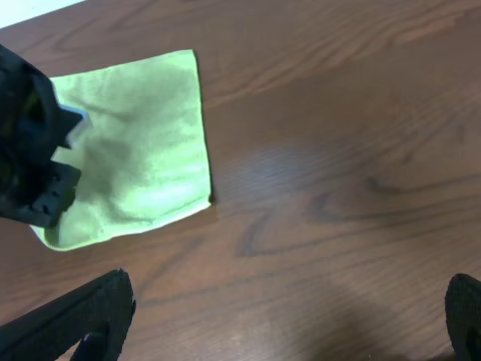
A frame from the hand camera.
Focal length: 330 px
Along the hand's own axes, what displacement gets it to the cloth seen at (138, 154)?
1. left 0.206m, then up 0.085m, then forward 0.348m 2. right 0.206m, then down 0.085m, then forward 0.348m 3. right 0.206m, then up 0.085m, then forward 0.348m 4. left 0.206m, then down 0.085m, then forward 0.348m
4

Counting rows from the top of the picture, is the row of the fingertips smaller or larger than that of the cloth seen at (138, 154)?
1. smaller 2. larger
2

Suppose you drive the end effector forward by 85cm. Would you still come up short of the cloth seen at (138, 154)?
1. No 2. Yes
1

